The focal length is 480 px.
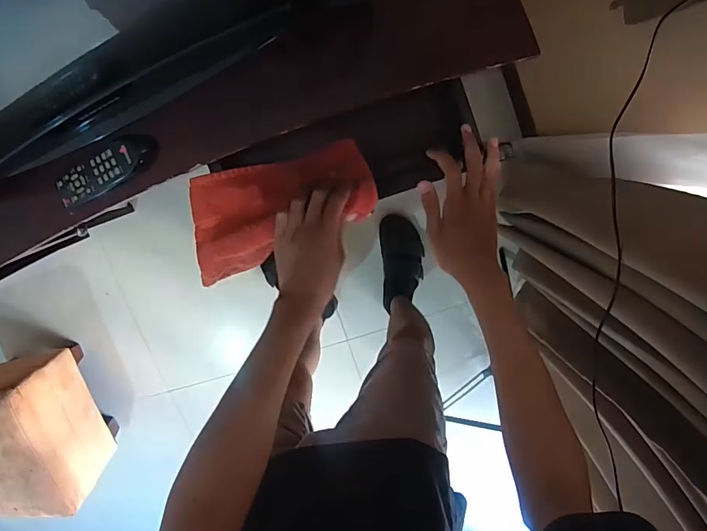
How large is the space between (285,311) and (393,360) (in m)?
0.301

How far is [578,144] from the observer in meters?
0.883

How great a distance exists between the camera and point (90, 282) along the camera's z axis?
131.5 centimetres

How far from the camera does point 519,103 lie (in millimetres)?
1159

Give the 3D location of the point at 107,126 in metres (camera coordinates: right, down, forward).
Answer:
(-0.287, -0.171, 0.491)

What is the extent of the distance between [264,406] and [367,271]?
2.900 feet

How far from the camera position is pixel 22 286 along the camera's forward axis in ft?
4.396

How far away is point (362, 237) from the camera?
1.258 metres

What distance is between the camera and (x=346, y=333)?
132.1 cm

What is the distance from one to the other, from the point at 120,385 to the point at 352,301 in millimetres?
826

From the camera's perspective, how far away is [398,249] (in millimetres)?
1253

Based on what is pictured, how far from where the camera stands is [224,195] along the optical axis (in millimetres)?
576

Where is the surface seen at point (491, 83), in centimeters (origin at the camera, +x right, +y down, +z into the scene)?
(36.9, -47.6, 114.2)

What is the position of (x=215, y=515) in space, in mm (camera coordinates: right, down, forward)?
(-104, 194, 321)

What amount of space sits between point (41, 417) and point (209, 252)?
89.6cm

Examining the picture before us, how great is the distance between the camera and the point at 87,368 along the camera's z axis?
4.533 feet
